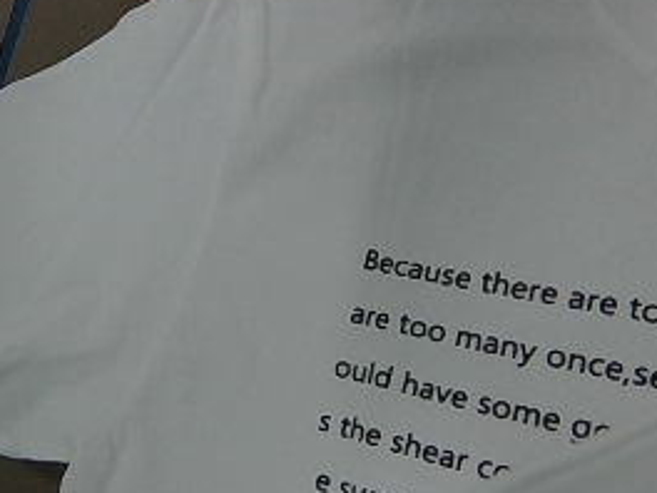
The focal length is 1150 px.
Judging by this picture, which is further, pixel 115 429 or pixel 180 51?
pixel 180 51

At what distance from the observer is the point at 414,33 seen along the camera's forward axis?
50.3 centimetres

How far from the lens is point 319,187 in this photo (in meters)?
0.502

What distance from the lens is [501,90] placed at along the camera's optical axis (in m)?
0.480

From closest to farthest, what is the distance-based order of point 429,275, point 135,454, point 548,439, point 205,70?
1. point 548,439
2. point 429,275
3. point 135,454
4. point 205,70

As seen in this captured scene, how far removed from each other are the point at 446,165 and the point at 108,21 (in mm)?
205

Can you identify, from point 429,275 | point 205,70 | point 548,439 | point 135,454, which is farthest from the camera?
point 205,70

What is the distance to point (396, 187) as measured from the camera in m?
0.488

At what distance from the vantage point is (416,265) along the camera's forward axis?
0.476m

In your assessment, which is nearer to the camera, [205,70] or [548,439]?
[548,439]

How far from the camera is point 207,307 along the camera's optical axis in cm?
51.0

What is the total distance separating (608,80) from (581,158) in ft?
0.107

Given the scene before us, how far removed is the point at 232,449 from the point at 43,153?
18.8cm

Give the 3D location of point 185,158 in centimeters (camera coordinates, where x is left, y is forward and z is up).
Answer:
(6.7, 53.6, 4.1)

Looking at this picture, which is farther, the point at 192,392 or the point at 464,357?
the point at 192,392

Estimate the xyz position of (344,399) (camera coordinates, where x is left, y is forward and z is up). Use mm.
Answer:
(-6, 474, -61)

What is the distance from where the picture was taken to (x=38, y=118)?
0.580 m

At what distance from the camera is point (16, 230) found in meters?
0.567

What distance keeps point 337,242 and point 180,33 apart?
0.141 meters

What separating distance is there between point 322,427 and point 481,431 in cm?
6.4

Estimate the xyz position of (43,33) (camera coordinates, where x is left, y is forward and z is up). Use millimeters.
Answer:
(151, 595, 113)

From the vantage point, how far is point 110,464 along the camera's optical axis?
0.509 meters

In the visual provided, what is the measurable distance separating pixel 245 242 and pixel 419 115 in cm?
9.4
